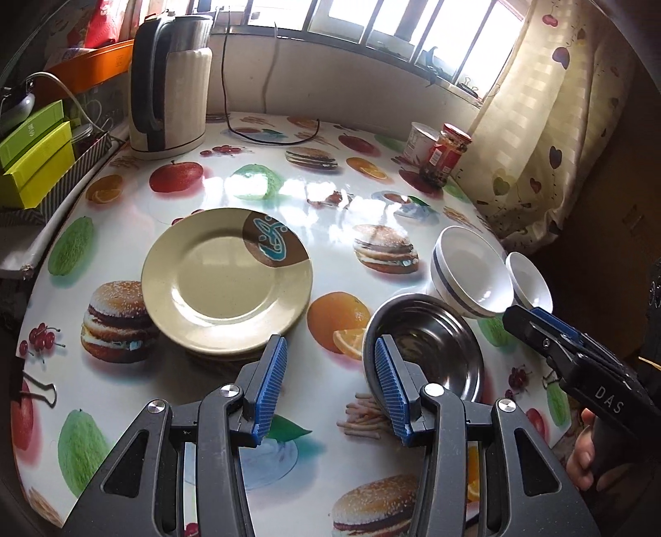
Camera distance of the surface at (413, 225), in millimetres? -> 365 mm
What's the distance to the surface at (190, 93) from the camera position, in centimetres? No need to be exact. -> 26 cm
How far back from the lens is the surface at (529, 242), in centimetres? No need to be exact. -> 55 cm
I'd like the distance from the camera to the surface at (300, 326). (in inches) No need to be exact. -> 9 in
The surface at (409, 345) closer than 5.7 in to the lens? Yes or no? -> no
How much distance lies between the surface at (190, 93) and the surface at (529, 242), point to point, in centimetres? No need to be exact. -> 84 cm
